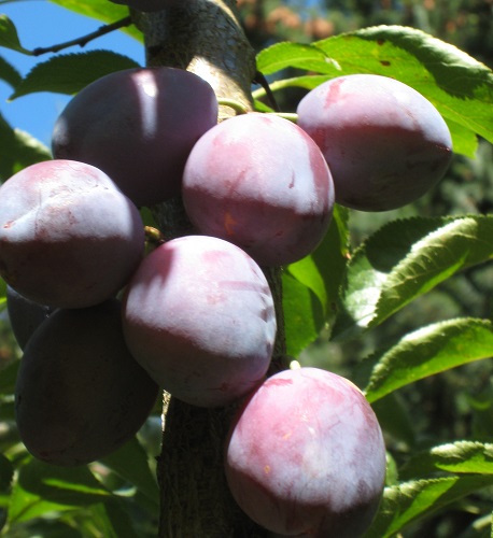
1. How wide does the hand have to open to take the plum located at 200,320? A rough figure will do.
approximately 46 mm
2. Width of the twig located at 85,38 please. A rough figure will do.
approximately 3 mm
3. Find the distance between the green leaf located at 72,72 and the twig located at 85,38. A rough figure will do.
approximately 24 mm
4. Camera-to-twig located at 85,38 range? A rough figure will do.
approximately 476 mm
